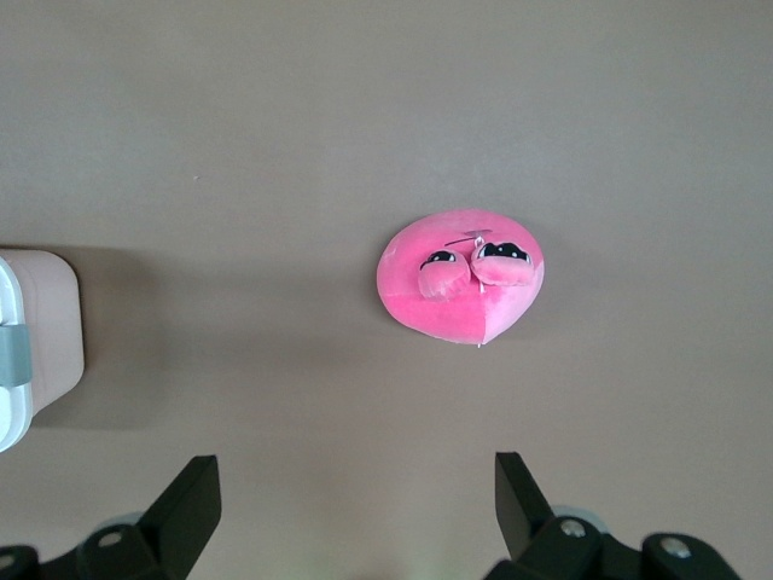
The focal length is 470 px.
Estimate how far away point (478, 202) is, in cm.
59.8
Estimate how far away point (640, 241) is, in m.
0.60
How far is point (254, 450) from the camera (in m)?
0.66
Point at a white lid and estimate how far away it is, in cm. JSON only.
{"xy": [15, 398], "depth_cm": 49.6}
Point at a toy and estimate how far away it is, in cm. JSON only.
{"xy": [460, 274], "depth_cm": 42.3}
